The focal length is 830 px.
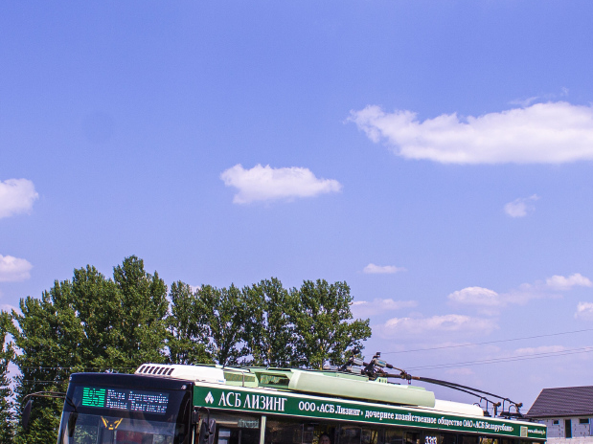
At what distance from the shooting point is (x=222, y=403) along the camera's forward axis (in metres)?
11.9

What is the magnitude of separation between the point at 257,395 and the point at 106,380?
228cm

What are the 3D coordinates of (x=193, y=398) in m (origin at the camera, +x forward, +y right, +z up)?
(11.44, -1.43, -2.47)

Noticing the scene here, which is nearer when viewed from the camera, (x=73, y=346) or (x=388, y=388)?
(x=388, y=388)

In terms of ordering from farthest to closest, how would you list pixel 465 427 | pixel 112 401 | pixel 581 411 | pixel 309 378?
pixel 581 411, pixel 465 427, pixel 309 378, pixel 112 401

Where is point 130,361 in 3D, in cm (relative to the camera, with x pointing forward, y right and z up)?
(6051, -1226, -1035)

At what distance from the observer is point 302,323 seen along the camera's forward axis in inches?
2517

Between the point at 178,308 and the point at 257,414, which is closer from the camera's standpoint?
the point at 257,414

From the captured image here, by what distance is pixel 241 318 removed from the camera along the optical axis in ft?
216

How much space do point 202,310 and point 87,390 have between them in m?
53.7

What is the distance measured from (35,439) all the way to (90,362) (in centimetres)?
714

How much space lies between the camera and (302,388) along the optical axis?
13729mm

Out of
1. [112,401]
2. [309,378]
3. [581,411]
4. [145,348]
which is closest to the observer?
[112,401]

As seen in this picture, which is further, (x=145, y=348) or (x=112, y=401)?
(x=145, y=348)

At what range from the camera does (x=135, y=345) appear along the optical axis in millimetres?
61553

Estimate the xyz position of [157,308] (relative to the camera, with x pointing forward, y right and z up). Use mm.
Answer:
(63841, -10804, -6785)

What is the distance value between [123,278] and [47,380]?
9574mm

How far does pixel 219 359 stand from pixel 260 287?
6537 millimetres

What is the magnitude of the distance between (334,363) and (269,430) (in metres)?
49.6

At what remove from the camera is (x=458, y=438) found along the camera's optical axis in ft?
55.0

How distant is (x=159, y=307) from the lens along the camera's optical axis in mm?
63852

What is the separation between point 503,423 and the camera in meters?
18.3

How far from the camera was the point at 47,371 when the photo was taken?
61726 mm
